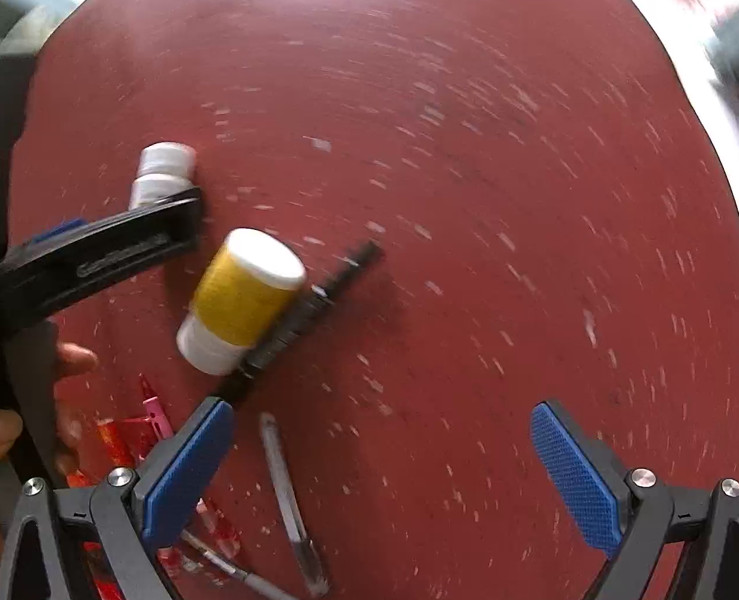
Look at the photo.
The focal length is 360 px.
The spot at 506,239 is at a depth of 140 millimetres.
Measured from the camera, the spot at 552,347 is 138 millimetres away.
From where the picture was taken, the spot at 395,72 is about 144 millimetres away.
The camera sees the spot at 503,448 at a depth of 143 millimetres.
